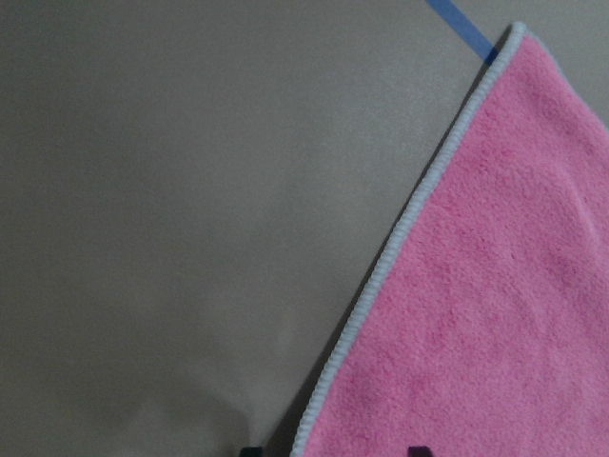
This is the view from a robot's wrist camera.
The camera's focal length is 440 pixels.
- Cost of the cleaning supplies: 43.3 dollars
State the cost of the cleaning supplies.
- 43.3 dollars
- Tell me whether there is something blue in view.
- Yes, there is.
- Please verify whether the lens is less than 85 millimeters from the towel at x=495, y=314.
- no
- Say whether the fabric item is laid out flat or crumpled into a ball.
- Laid out flat
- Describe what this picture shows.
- A pink cloth with a pale stitched edge lies on a plain grey surface, with a strip of blue near the top.
